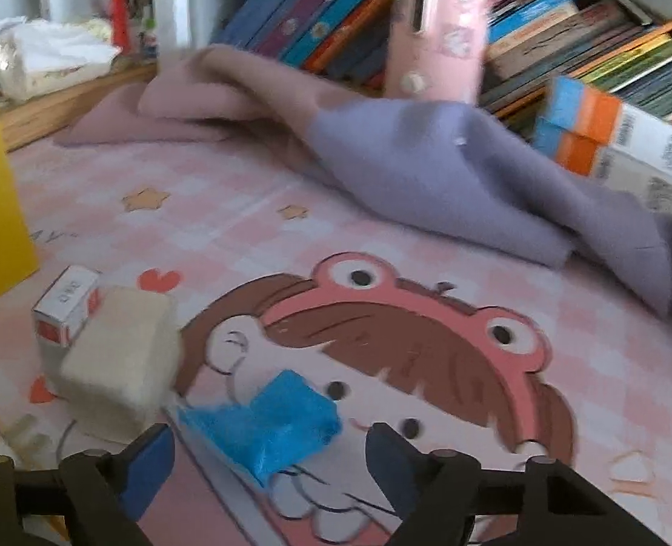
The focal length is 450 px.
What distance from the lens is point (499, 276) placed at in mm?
280

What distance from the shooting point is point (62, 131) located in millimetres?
434

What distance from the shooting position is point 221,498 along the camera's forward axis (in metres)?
0.148

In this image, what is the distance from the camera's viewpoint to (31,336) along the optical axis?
7.69 inches

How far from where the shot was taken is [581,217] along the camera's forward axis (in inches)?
10.96

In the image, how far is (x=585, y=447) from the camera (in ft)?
0.599

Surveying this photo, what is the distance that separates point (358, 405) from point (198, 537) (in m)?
0.087

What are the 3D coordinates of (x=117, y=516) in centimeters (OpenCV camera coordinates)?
(-3.5, 3.9, 5.9)

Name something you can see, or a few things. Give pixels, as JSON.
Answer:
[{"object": "blue wrapper", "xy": [276, 428]}]

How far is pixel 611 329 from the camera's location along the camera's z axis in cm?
25.3

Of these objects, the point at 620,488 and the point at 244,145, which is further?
the point at 244,145

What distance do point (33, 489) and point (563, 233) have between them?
0.320 m

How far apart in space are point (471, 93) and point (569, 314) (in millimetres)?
206

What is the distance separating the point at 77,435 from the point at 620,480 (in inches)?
9.78

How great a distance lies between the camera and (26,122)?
0.391 m

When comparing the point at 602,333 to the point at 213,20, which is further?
the point at 213,20

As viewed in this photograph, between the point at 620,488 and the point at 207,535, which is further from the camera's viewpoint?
the point at 620,488

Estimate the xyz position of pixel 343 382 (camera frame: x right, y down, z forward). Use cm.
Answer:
(0.4, 4.9, 20.0)
